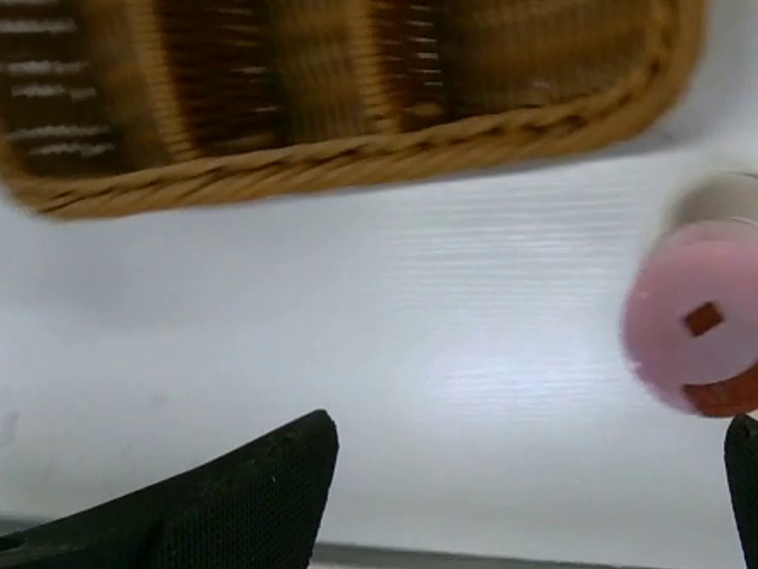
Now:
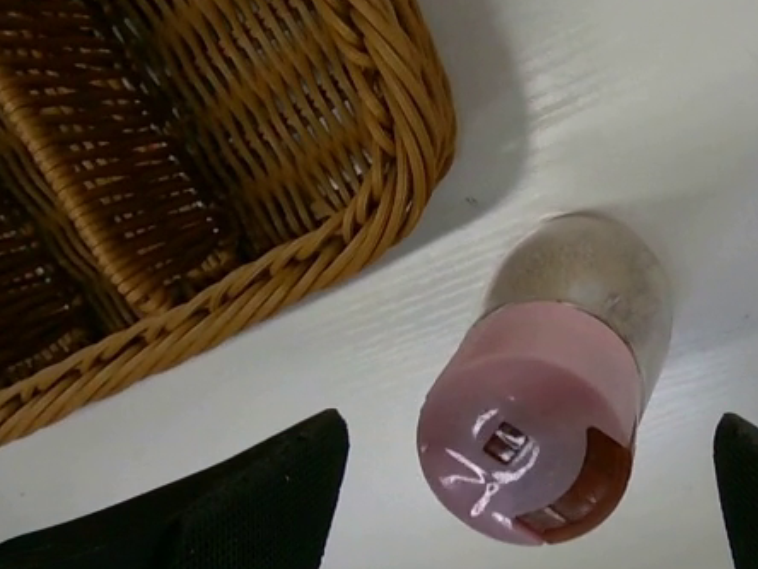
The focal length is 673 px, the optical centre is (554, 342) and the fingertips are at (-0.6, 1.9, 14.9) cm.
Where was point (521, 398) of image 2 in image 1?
[736, 281]
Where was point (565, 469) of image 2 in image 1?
[744, 356]
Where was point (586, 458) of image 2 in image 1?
out of view
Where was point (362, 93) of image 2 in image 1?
[655, 2]
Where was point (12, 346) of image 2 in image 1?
[219, 125]
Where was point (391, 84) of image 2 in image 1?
[689, 3]
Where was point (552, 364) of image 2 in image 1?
out of view
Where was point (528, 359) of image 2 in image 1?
[750, 251]
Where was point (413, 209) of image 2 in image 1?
[656, 117]
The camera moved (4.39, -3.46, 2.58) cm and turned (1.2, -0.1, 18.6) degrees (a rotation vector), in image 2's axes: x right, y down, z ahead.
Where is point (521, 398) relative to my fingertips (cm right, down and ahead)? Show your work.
Match in image 1: (736, 281)
Lens distortion: small
With the camera's turn undone = (736, 281) rotated by (-1.2, 0.1, -18.6) degrees = (710, 240)
Parallax in x = 710 - 521 = 189 px
Pixels from centre = 710 - 554 = 156 px
Depth = (focal length * move right - pixels from centre * move ahead) / parallax = (673 * 4.39 - 156 * 2.58) / 189 = (2954.47 - 402.48) / 189 = 2551.99 / 189 = 13.5 cm
Right of the camera = (x - centre x) * depth / focal length = (521 - 554) * 13.5 / 673 = -0.7 cm
Down from the camera = (y - centre y) * depth / focal length = (398 - 342) * 13.5 / 673 = 1.1 cm
Offset = (right, down, depth) - fingertips = (-0.7, 1.1, 13.5) - (-0.6, 1.9, 14.9) = (-0.1, -0.8, -1.4) cm
Between the fingers? maybe
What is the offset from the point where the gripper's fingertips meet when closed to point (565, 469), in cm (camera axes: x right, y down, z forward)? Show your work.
Match in image 1: (744, 356)
Lens distortion: small
With the camera's turn undone = (744, 356) rotated by (-1.2, 0.1, -18.6) degrees = (742, 308)
Parallax in x = 742 - 565 = 177 px
Pixels from centre = 742 - 554 = 188 px
Depth = (focal length * move right - pixels from centre * move ahead) / parallax = (673 * 4.39 - 188 * 2.58) / 177 = (2954.47 - 485.04) / 177 = 2469.43 / 177 = 14.0 cm
Right of the camera = (x - centre x) * depth / focal length = (565 - 554) * 14.0 / 673 = 0.2 cm
Down from the camera = (y - centre y) * depth / focal length = (469 - 342) * 14.0 / 673 = 2.6 cm
Offset = (right, down, depth) - fingertips = (0.2, 2.6, 14.0) - (-0.6, 1.9, 14.9) = (0.8, 0.7, -0.9) cm
Between the fingers? yes
